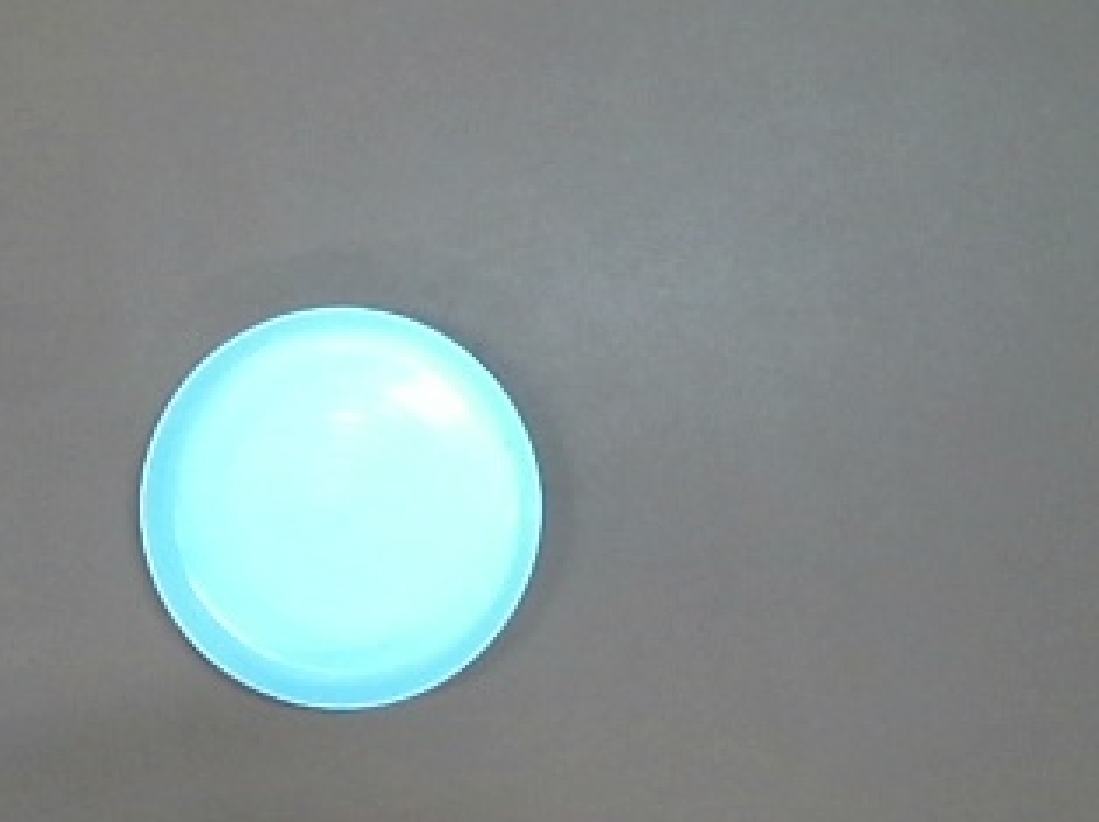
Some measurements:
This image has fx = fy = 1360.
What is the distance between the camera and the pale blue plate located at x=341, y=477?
0.633 m.
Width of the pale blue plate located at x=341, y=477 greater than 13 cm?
Yep.
